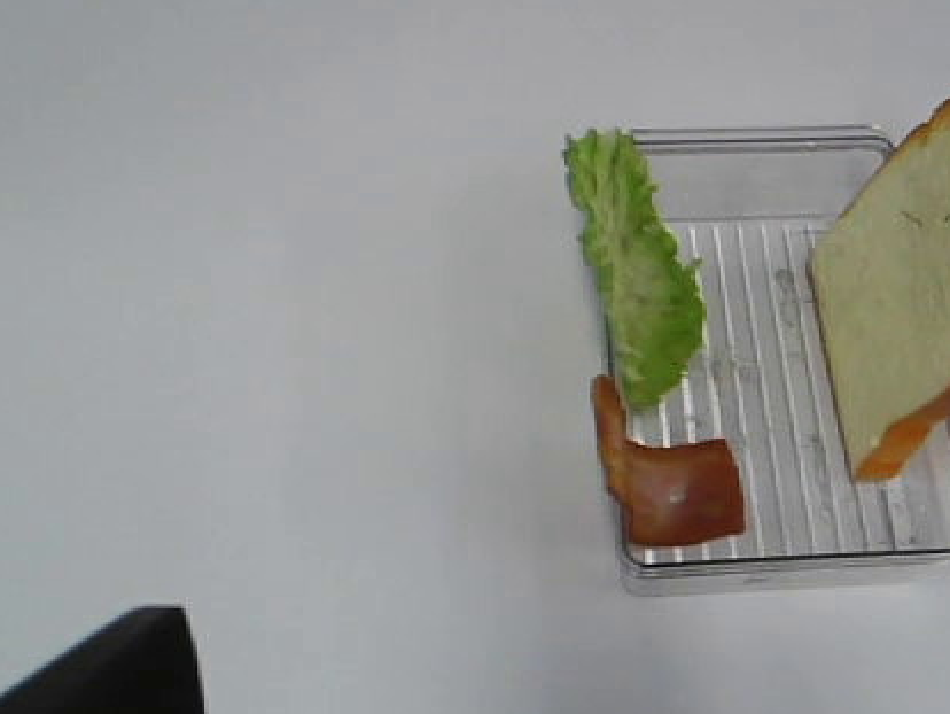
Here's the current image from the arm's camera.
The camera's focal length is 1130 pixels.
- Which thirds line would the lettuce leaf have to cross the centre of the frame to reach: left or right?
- left
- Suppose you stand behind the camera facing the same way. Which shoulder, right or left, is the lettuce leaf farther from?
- left
